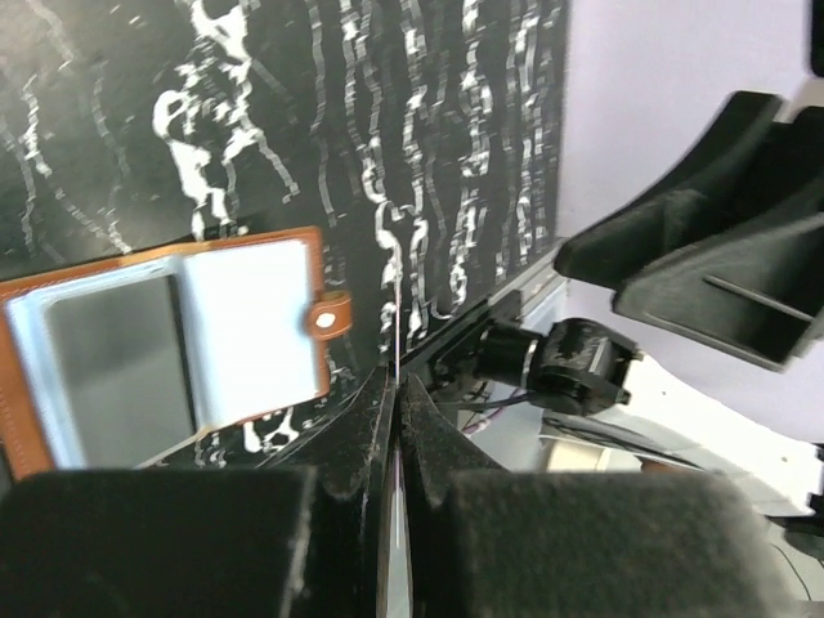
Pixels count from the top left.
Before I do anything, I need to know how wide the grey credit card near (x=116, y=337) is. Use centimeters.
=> approximately 5.1 centimeters
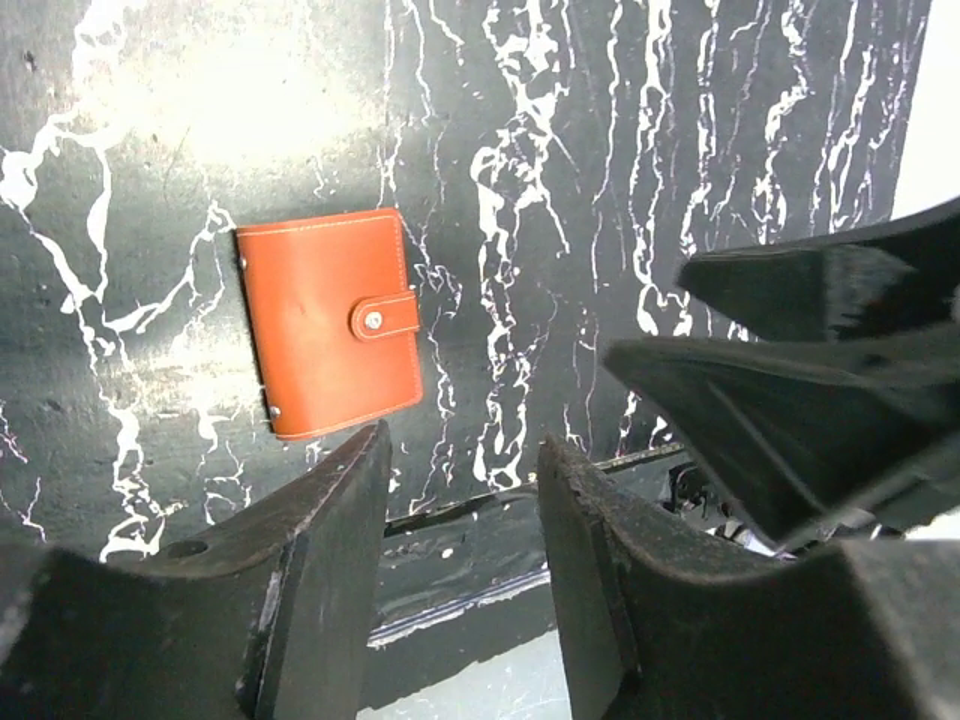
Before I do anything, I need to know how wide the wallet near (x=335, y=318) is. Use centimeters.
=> approximately 8.1 centimeters
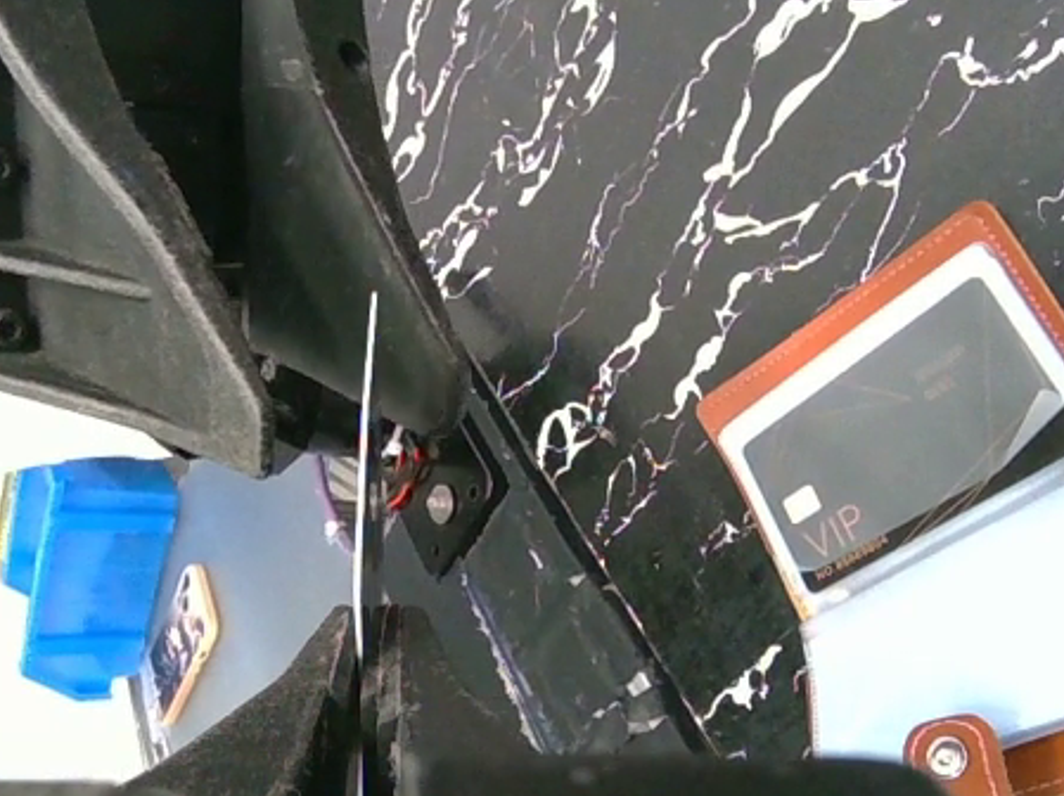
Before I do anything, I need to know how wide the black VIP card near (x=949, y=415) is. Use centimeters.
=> approximately 5.2 centimeters
